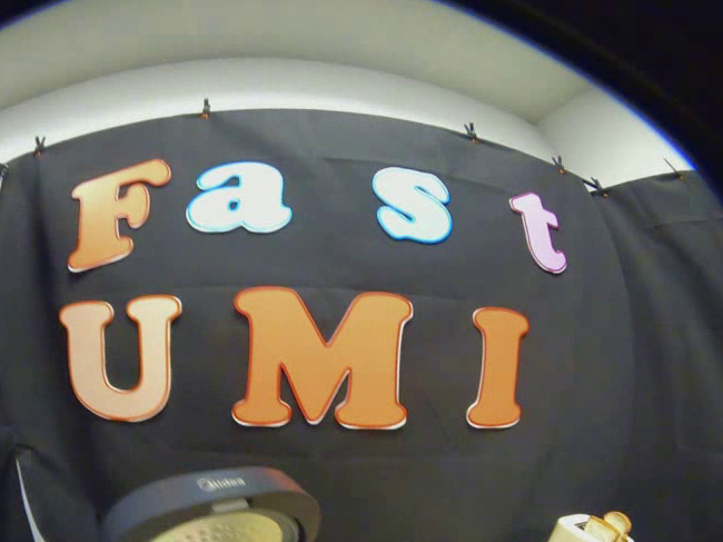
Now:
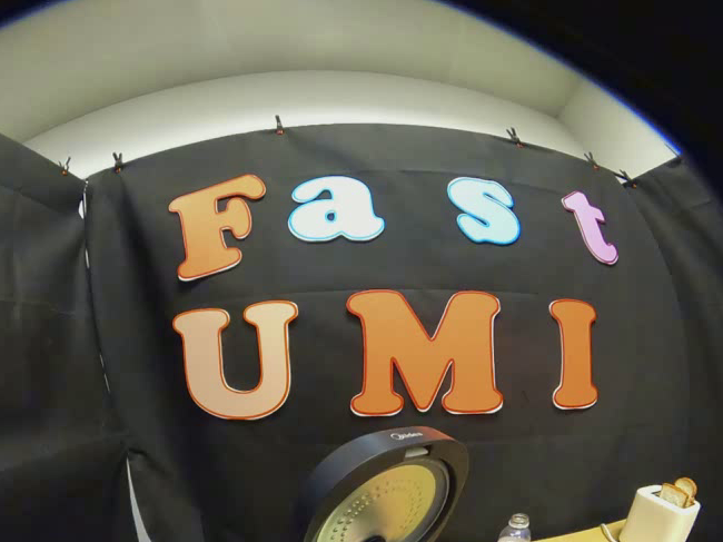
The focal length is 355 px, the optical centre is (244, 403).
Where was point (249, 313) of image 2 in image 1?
[132, 308]
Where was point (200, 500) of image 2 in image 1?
[88, 499]
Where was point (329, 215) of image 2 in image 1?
[232, 204]
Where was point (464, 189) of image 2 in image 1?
[392, 181]
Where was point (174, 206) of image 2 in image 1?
[77, 192]
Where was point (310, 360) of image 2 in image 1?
[194, 361]
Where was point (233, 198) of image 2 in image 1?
[135, 184]
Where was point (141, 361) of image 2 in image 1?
[29, 354]
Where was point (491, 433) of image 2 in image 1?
[389, 450]
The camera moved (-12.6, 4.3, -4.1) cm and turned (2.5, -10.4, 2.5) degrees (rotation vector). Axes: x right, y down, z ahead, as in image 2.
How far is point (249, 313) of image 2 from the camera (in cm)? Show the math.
Match in image 1: (132, 308)
Lens distortion: too large to triangulate
Estimated depth ≈ 78.7 cm
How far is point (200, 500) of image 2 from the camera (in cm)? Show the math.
Match in image 1: (88, 499)
Lens distortion: too large to triangulate
Estimated depth ≈ 97.6 cm
